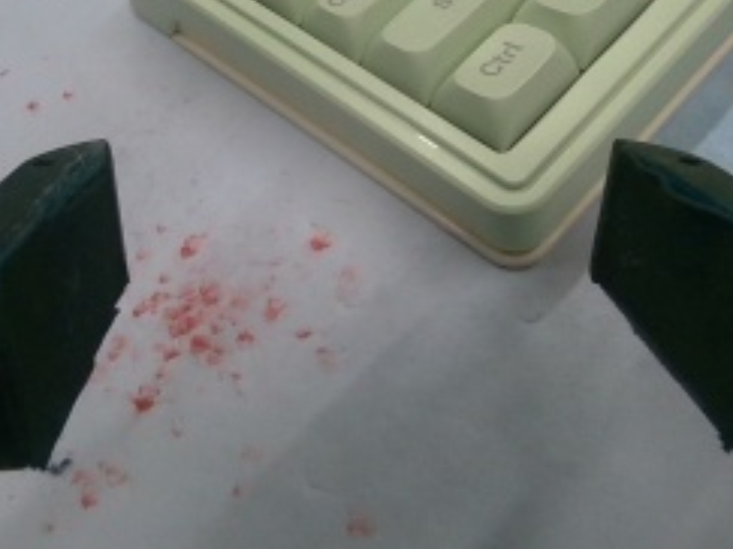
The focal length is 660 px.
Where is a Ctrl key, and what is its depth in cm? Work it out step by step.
Location: (514, 76)
Edge pixels: (463, 129), (553, 39)
Apparent span = sqrt((553 - 463)**2 + (129 - 39)**2) = 127 px
Actual span ~ 2.2 cm
Depth = focal length * actual span / apparent span = 660 * 2.2 / 127 = 11.4 cm
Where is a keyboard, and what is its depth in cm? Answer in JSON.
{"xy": [478, 13], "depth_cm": 12.6}
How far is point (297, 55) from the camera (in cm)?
14.2
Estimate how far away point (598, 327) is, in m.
0.119
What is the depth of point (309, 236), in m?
0.147
